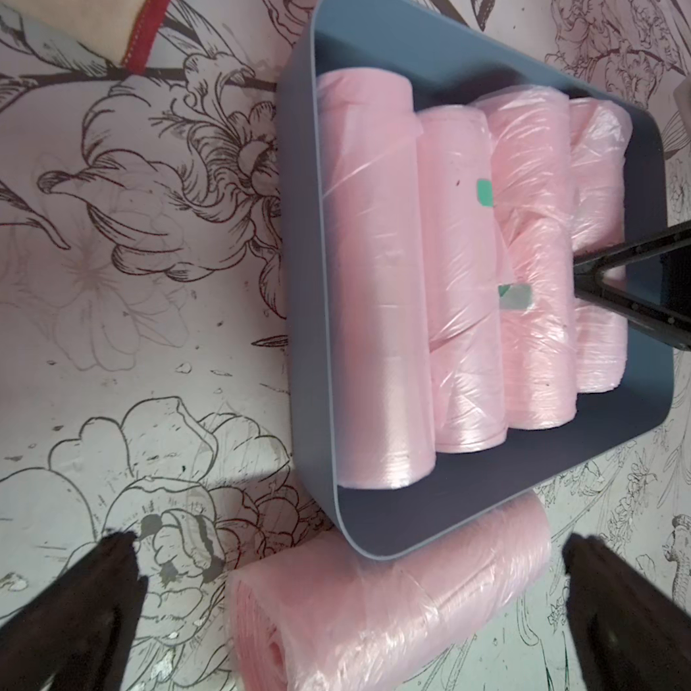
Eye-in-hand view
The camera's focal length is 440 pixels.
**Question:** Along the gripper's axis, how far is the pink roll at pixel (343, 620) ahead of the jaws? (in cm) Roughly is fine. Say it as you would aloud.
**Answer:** two centimetres

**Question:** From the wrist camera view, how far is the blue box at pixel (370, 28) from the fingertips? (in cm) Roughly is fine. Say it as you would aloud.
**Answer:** seventeen centimetres

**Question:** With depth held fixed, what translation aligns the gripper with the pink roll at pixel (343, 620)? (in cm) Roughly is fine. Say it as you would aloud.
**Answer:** left zero centimetres, then down five centimetres

